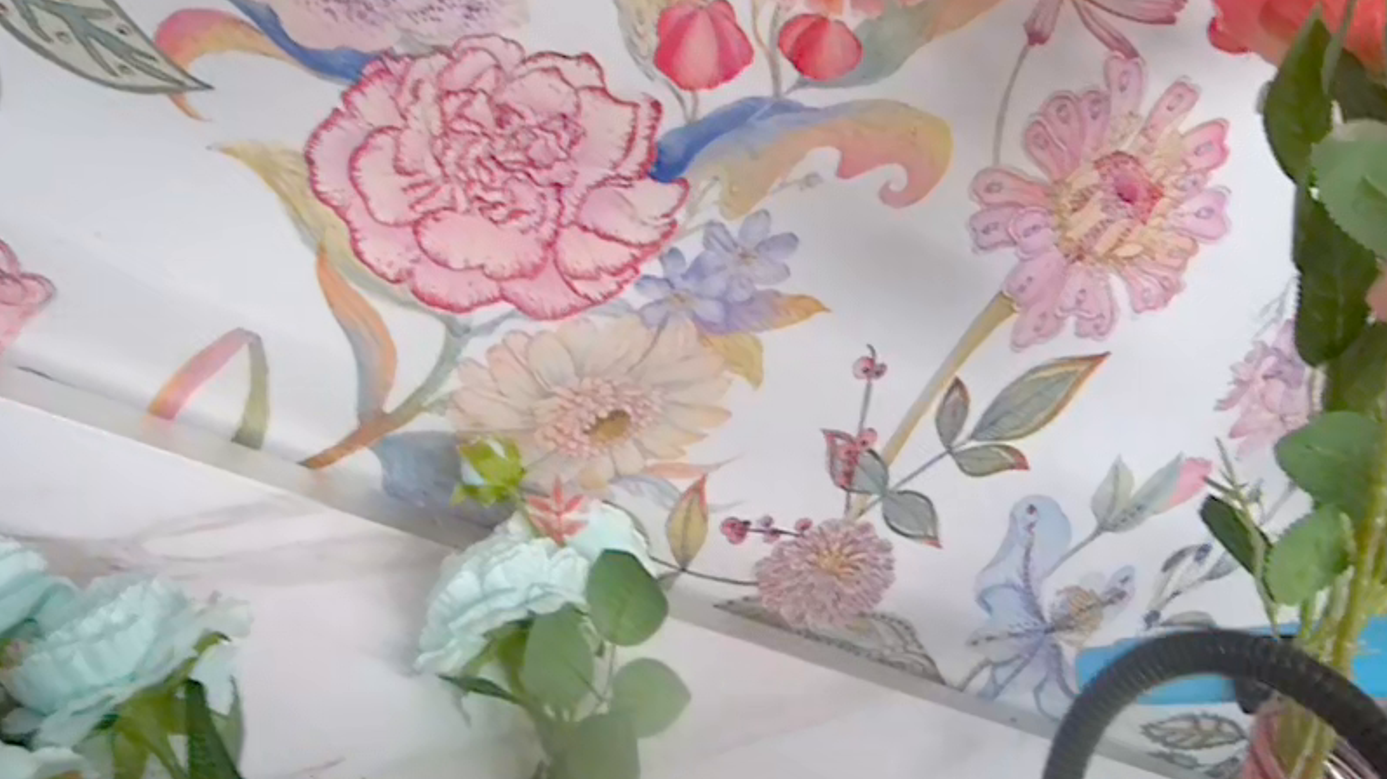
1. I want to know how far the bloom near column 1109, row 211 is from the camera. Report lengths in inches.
23.4 inches
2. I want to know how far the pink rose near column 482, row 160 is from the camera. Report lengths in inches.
19.6 inches
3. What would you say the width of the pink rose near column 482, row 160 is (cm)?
13.6 centimetres
